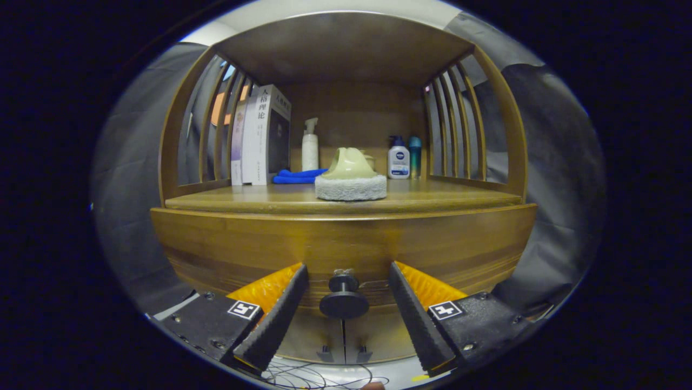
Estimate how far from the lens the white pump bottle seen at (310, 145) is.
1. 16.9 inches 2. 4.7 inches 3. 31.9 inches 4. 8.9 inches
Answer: 1
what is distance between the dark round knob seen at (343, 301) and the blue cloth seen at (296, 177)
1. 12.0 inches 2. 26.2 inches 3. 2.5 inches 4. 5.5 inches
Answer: 1
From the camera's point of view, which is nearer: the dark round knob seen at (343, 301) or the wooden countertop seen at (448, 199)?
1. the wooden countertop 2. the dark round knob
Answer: 2
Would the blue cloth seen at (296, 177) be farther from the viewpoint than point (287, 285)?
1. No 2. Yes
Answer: 2
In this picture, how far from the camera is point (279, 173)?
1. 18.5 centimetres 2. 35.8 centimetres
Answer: 2
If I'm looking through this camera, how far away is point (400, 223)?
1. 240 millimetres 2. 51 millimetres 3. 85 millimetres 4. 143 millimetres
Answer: 4
